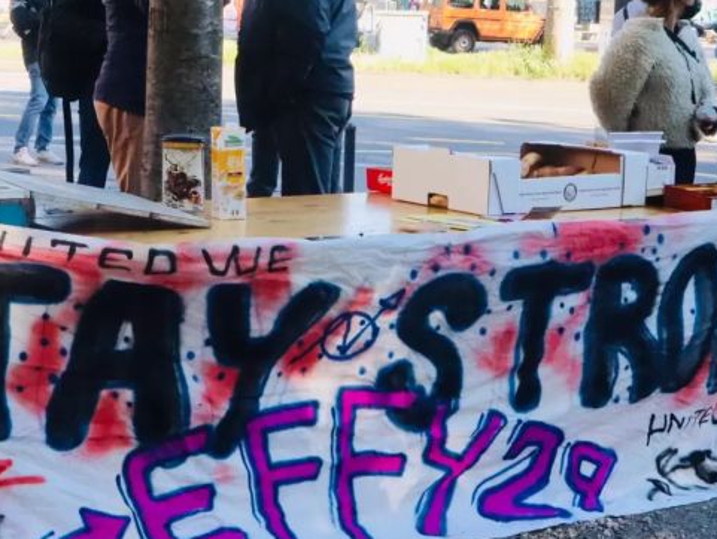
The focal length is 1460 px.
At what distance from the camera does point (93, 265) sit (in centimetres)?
358

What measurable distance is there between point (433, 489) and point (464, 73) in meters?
25.2

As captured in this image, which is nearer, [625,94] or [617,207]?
[617,207]

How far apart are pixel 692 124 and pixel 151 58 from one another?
2.23 m

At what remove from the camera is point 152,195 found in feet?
18.4

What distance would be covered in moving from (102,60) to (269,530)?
3.80m

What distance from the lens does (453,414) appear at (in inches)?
165

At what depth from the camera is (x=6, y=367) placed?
3.54 metres

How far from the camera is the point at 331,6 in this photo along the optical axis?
20.1 feet

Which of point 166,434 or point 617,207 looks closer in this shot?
point 166,434

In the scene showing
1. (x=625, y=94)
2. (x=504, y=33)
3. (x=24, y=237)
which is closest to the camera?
(x=24, y=237)

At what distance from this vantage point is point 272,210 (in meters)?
4.49

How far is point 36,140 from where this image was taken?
40.5 feet

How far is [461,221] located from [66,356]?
51.8 inches

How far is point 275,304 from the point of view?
3.85 meters

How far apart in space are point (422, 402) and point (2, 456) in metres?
1.21

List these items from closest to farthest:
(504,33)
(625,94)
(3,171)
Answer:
(3,171)
(625,94)
(504,33)

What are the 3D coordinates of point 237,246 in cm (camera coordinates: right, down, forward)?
(-31, -6, 376)

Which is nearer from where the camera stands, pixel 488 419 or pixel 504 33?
pixel 488 419

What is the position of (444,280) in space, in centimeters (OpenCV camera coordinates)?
(24, 3, 411)

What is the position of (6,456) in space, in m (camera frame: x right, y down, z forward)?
(-0.87, 0.46, 3.56)

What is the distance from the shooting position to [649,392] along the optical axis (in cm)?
464

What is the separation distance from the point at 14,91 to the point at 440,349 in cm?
1727
